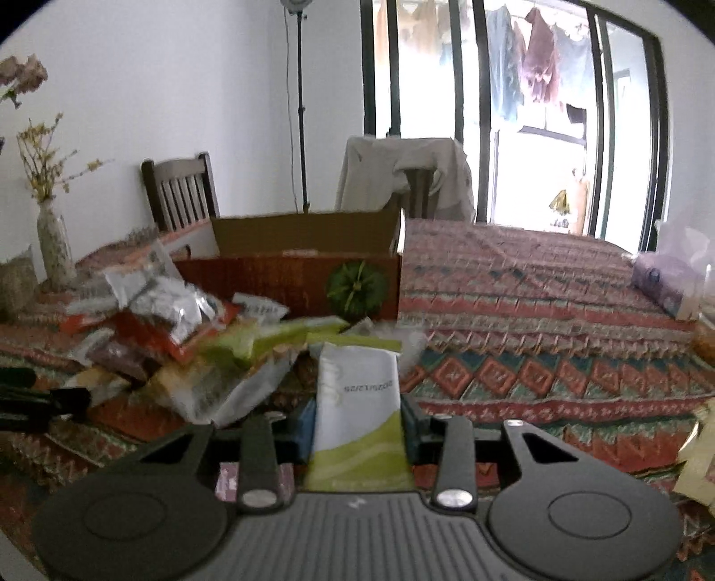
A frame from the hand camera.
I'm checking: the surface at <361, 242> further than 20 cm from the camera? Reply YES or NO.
YES.
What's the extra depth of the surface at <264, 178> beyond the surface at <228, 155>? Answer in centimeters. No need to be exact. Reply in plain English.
Estimated 43 cm.
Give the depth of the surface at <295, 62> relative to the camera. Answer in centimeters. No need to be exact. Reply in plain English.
I'd say 143 cm.
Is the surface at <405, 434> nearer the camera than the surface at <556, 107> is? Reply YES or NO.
YES.
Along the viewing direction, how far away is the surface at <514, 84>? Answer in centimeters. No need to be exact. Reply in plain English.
186 cm, roughly.
